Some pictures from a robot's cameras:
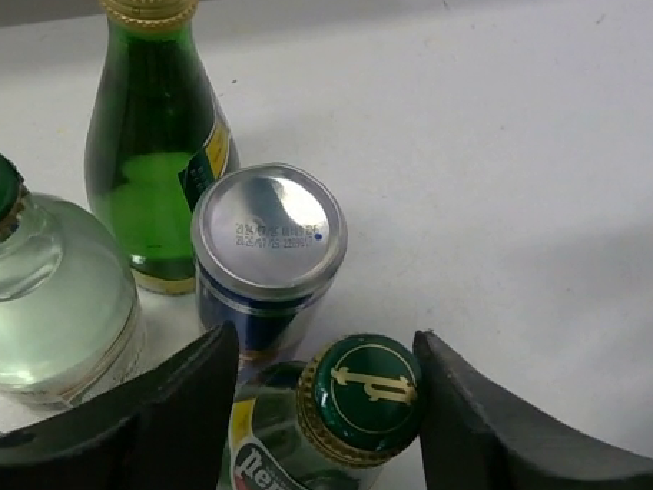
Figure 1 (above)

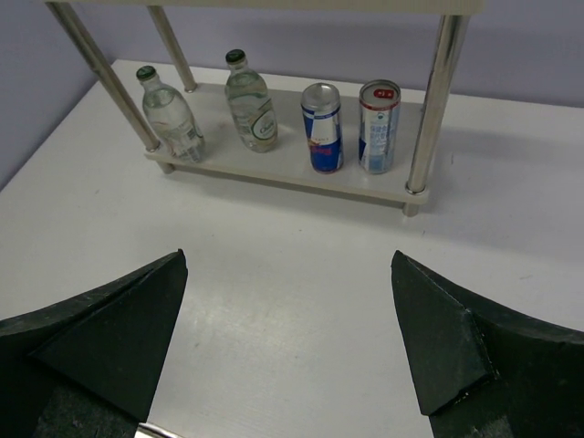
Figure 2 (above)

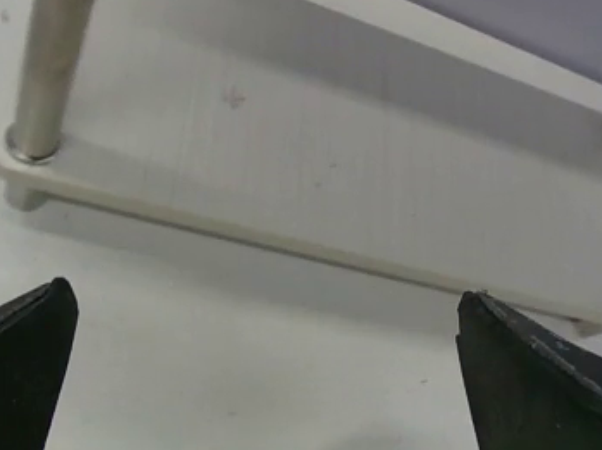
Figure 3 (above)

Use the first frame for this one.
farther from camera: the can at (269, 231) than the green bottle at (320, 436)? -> Yes
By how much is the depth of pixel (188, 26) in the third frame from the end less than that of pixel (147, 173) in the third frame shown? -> 21.9 centimeters
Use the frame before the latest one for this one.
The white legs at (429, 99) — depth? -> About 38.0 centimeters
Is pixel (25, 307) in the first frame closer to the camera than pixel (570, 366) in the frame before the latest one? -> No
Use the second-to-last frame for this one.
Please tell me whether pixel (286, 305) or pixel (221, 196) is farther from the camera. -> Pixel (221, 196)
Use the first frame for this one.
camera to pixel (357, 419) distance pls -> About 11.1 centimeters
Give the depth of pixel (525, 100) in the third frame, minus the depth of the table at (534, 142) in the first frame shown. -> 15.3 centimeters
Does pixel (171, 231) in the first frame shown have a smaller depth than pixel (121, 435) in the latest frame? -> Yes
